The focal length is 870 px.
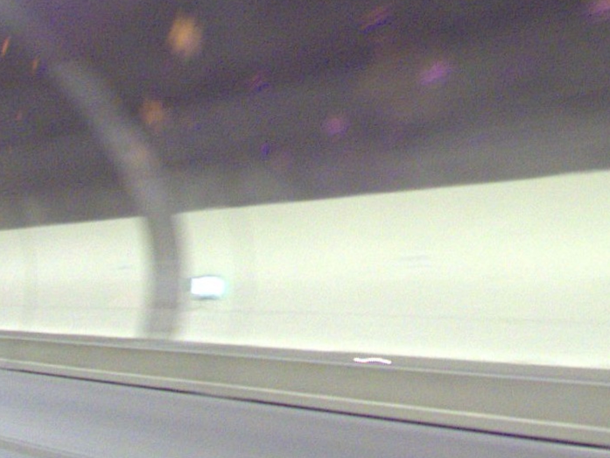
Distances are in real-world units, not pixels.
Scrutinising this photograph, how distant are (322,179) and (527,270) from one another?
4798mm

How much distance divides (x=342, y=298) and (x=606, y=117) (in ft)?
21.8

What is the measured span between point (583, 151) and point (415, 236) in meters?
3.83

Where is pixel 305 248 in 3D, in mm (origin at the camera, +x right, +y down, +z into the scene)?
(69, 387, 18002)

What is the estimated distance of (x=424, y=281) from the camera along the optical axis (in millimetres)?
15737

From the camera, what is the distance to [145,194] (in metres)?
21.5

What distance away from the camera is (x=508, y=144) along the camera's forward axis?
545 inches

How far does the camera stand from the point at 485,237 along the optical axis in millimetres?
14702

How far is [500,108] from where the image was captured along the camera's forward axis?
538 inches

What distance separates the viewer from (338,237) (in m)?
17.3

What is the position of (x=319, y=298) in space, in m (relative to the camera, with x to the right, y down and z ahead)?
(0.34, 1.37, 17.69)

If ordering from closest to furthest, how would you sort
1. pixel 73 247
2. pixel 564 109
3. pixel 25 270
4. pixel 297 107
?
pixel 564 109 → pixel 297 107 → pixel 73 247 → pixel 25 270

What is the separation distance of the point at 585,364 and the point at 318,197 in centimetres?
651

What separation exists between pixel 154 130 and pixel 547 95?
970cm

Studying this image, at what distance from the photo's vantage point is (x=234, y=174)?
18943 millimetres

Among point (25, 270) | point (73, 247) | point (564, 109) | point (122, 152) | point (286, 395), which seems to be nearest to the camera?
point (286, 395)

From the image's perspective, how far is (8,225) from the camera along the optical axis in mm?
27172

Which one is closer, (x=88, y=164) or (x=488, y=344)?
(x=488, y=344)

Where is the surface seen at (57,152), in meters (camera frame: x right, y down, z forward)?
(-6.19, -1.85, 23.09)

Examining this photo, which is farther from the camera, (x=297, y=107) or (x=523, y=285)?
(x=297, y=107)

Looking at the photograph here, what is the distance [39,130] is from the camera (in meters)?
22.8

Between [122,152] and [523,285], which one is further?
[122,152]

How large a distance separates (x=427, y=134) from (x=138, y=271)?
10268 millimetres
